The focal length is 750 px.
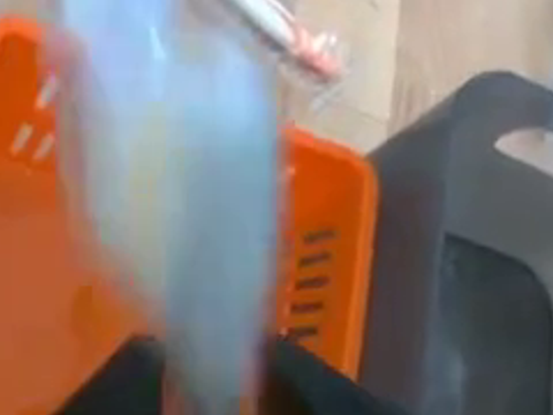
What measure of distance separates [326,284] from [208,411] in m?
0.102

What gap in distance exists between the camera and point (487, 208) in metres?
0.280

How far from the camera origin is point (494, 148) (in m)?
0.242

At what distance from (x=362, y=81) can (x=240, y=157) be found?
0.187 metres

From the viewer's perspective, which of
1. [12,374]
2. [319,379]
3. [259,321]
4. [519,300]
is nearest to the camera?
[319,379]

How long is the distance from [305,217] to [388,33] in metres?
0.117

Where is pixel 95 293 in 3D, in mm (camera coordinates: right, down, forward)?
(-54, 26, 219)

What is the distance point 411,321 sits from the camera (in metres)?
0.186

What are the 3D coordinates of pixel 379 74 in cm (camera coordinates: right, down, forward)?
(3.8, -5.1, 30.2)

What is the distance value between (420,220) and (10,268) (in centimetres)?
11.3

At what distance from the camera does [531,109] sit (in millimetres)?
224

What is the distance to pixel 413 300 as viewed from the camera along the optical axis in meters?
0.188

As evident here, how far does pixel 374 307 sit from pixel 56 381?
0.091 metres

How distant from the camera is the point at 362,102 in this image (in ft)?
0.964

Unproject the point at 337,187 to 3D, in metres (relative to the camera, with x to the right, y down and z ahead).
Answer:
(0.016, -0.005, 0.215)

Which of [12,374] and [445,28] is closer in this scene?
[12,374]

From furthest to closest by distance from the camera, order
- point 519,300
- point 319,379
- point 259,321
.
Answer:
point 519,300 → point 259,321 → point 319,379

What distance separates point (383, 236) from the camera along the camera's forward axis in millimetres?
205

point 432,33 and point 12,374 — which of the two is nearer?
point 12,374

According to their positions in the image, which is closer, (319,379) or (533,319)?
(319,379)

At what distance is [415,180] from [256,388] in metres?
0.111

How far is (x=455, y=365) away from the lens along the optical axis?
0.285 metres

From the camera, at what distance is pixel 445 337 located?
11.27 inches
